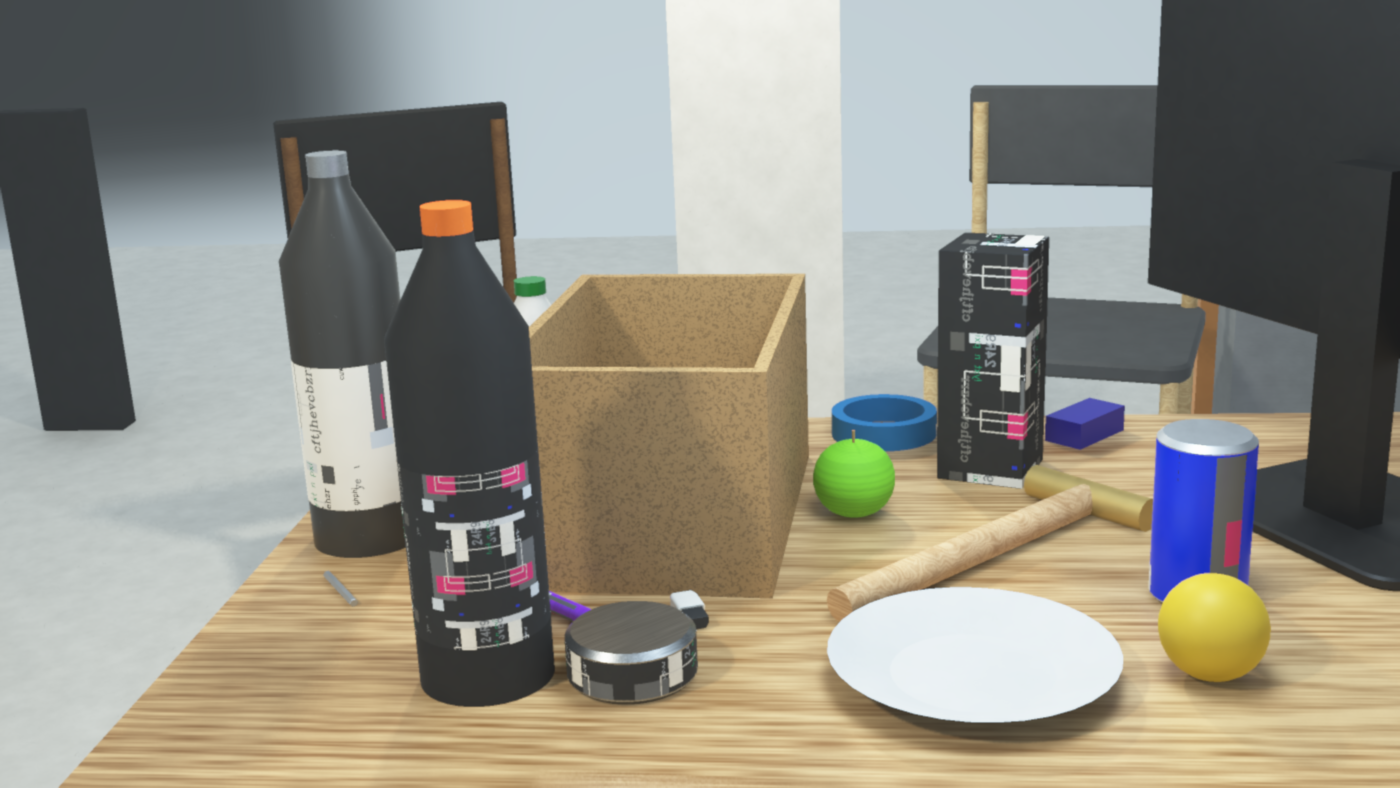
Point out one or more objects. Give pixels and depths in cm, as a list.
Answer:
- ball [1214,627]: 90.8 cm
- plate [975,654]: 98.0 cm

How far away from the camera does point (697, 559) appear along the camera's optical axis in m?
1.083

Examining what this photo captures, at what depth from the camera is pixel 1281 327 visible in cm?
267.6

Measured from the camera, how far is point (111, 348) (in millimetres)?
3702

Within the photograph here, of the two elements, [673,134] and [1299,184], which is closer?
[1299,184]

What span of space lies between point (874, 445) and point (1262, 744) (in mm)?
423

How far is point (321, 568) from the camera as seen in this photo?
1167mm

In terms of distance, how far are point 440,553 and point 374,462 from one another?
0.875 ft

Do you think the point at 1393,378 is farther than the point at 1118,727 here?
Yes

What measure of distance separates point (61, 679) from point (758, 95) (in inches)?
61.03

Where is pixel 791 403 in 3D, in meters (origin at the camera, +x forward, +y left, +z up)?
(1.204, -0.073, -0.008)

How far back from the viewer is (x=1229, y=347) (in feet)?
8.941

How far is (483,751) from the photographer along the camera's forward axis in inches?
35.30

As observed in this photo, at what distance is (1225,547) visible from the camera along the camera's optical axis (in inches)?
39.82

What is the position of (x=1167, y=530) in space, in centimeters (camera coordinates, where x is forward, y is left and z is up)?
(102.5, -31.8, -9.3)

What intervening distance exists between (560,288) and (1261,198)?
3.966 metres

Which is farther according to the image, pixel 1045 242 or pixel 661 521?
pixel 1045 242

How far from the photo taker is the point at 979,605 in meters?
1.026
